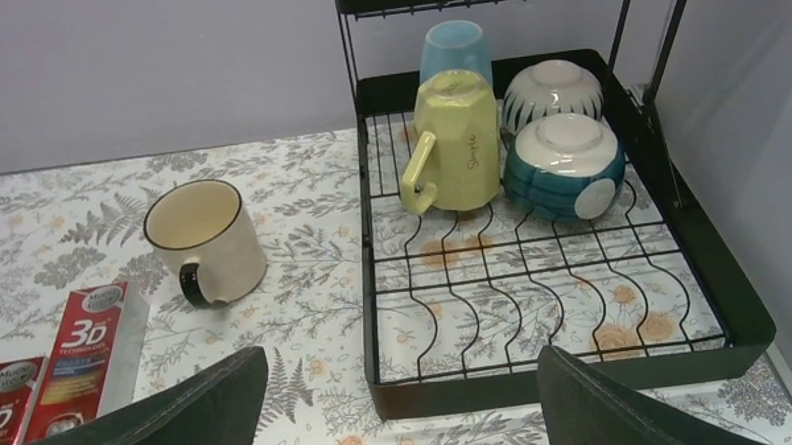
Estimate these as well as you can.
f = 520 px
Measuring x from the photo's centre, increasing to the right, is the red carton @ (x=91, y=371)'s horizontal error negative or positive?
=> Negative.
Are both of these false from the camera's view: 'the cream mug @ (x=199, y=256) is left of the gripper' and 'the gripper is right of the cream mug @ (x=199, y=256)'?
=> No.
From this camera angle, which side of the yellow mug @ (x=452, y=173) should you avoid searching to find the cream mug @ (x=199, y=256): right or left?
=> Right.
